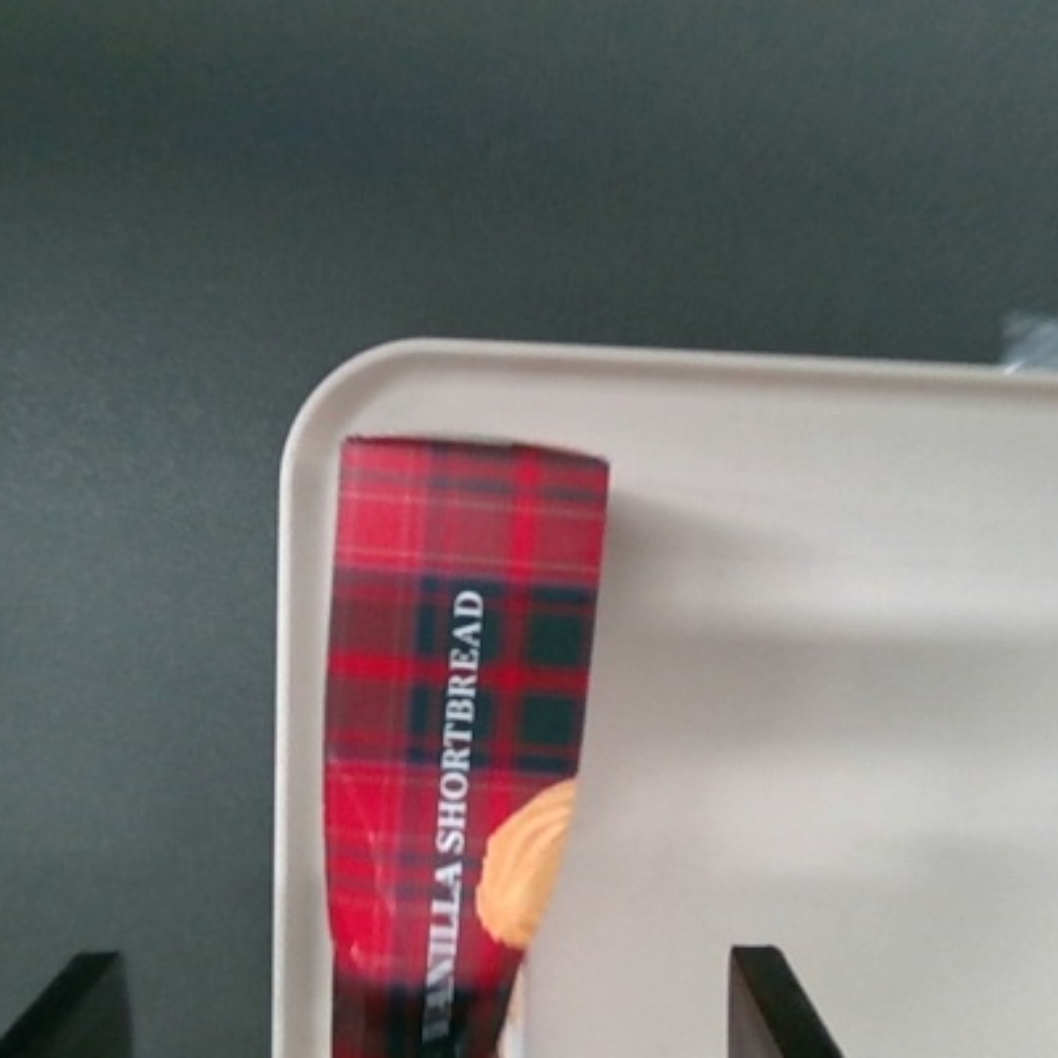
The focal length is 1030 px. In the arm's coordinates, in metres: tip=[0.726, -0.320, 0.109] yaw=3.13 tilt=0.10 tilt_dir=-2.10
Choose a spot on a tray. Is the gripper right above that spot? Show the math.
Tray: at (961, 692)
Going straight down, the gripper lands at: (422, 956)
Offset right in the picture ≈ 0.138 m
Offset up in the picture ≈ 0.027 m
Picture right, in the arm's axes = (cos(yaw), sin(yaw)) = (cos(3.13), sin(3.13)) = (-1.000, 0.012)
Picture up, in the arm's axes = (-sin(yaw), cos(yaw)) = (-0.012, -1.000)
Move = offset right · picture right + offset up · picture up = 0.138 · (-1.000, 0.012) + 0.027 · (-0.012, -1.000) = (-0.138, -0.025) m
Goal = tip + move = (0.726, -0.320) + (-0.138, -0.025) = (0.588, -0.345) m
Distance to move = √((-0.138)² + (-0.025)²) = 0.140 m
Lined up (within 0.02 m)? 0.140 ≥ 0.02, so no
